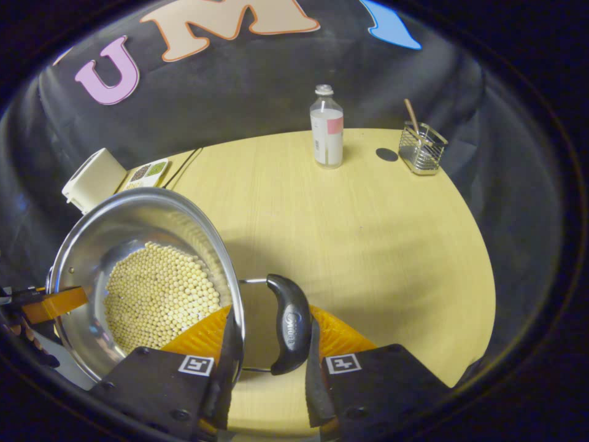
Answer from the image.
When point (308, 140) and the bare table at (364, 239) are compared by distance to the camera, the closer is the bare table at (364, 239).
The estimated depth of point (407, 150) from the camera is 36.5 centimeters.
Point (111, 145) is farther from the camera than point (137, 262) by 21.3 centimeters.
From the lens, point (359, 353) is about 6.5 centimeters away.
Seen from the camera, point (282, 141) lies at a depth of 48.8 centimeters.
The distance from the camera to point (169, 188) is 42.7 centimeters.
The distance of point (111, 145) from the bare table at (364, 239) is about 78.4 centimeters.
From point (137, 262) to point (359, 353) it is 25.0 centimeters.
